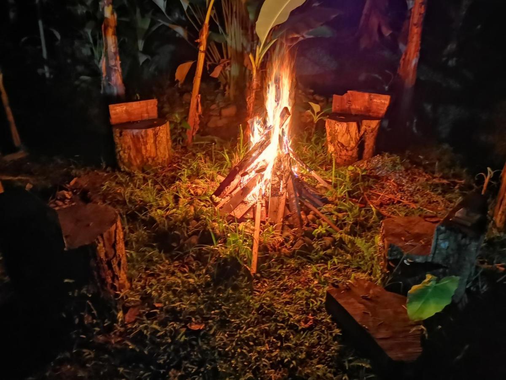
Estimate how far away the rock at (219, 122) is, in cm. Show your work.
Edges: (207, 122), (229, 122)
Real span ~ 24.5 cm
Span in pixels = 229 - 207 = 22 px
Focal length ~ 390 px
Distance = focal length * real span / span in pixels = 390 * 24.5 / 22 = 434.3 cm
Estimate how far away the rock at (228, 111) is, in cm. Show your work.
Edges: (220, 111), (236, 111)
Real span ~ 18.5 cm
Span in pixels = 236 - 220 = 16 px
Distance = focal length * real span / span in pixels = 390 * 18.5 / 16 = 450.9 cm
